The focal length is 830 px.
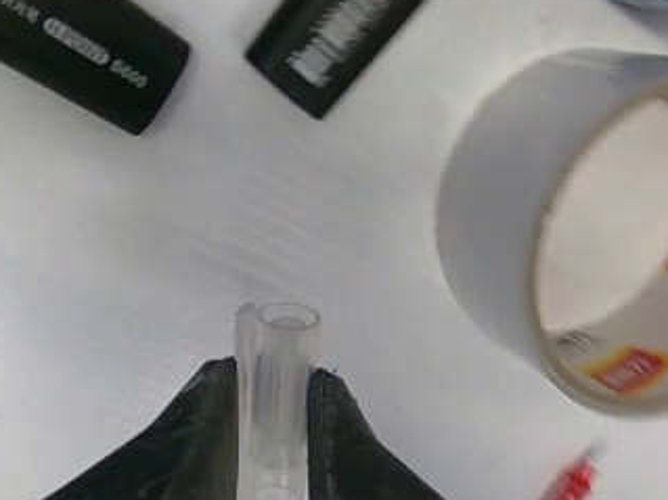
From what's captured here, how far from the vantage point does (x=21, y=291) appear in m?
0.191

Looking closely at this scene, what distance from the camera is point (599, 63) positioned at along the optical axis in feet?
0.645

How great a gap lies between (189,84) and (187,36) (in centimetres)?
1.1

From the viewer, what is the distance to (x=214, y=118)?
193 millimetres

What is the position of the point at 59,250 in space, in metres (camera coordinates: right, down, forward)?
(-0.064, 0.000, 0.191)

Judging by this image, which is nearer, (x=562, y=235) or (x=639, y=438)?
(x=562, y=235)

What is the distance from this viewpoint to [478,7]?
0.205 meters

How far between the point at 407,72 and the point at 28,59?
88 mm

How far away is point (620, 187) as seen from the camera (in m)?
0.232

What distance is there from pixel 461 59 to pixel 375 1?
0.111 ft

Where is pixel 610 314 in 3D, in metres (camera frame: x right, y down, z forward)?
(0.082, 0.019, 0.245)

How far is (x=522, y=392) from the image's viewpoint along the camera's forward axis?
244 millimetres

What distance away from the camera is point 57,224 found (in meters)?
0.189

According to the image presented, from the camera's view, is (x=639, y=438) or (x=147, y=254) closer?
(x=147, y=254)

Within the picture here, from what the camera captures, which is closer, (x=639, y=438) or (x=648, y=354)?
(x=648, y=354)

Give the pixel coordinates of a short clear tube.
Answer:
(281, 348)

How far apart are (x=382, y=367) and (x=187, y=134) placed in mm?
83

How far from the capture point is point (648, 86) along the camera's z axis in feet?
0.573
